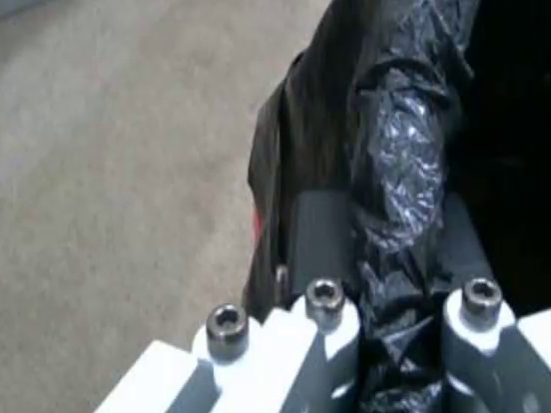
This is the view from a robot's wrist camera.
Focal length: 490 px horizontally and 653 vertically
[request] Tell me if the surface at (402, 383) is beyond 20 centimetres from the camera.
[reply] No.
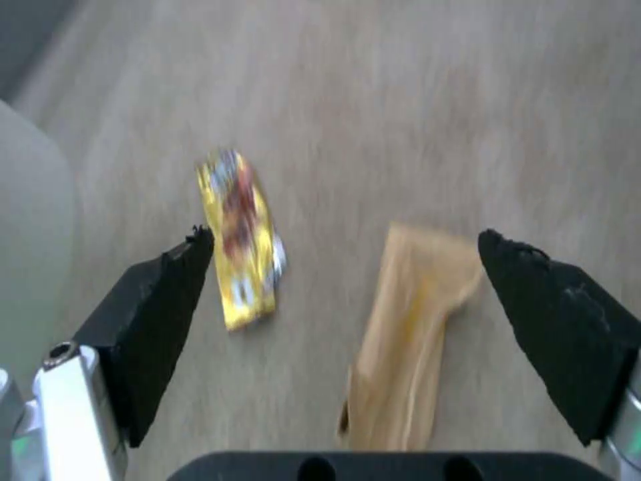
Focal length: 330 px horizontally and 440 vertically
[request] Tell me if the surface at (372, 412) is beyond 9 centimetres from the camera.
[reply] Yes.
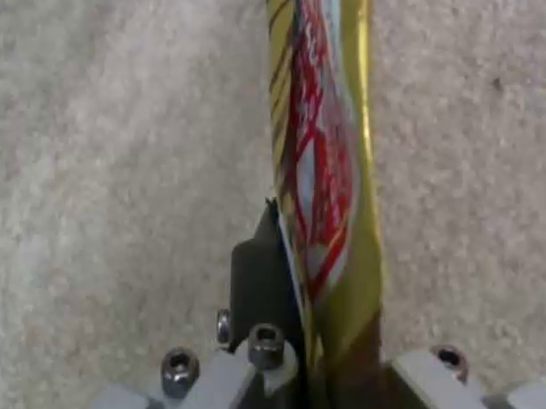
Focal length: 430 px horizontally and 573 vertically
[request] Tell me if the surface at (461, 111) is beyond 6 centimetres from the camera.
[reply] Yes.
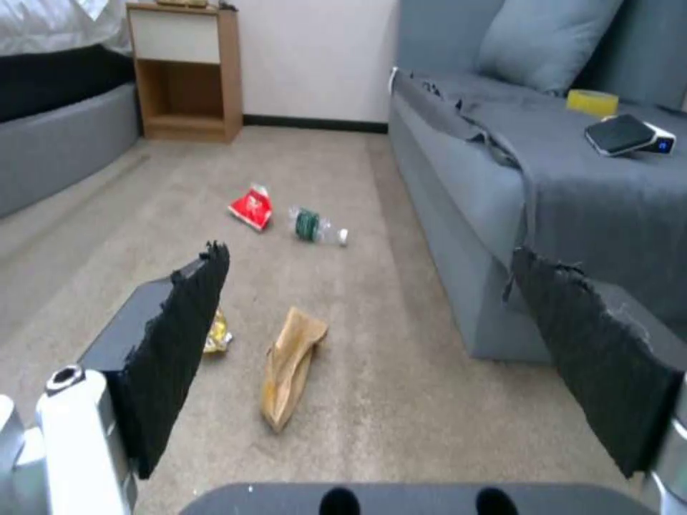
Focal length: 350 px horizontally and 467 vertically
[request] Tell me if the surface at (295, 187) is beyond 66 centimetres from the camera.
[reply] Yes.
